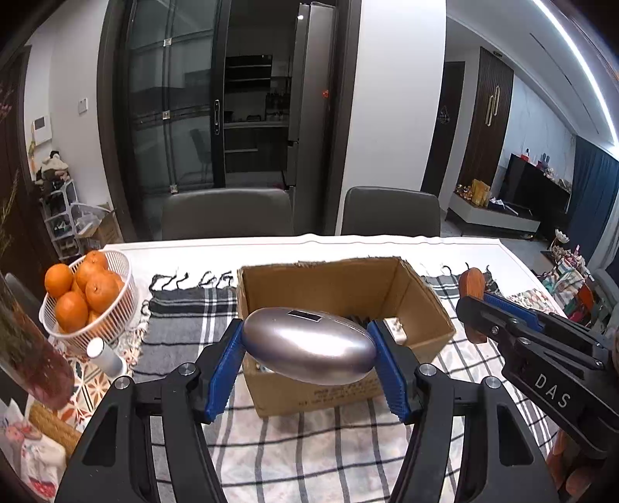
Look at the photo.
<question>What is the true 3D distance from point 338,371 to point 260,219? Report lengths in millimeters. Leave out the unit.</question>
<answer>569</answer>
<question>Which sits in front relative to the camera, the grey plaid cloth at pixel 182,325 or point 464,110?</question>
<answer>grey plaid cloth at pixel 182,325</answer>
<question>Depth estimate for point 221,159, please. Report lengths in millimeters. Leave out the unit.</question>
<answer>1291</answer>
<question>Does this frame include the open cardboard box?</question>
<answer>Yes</answer>
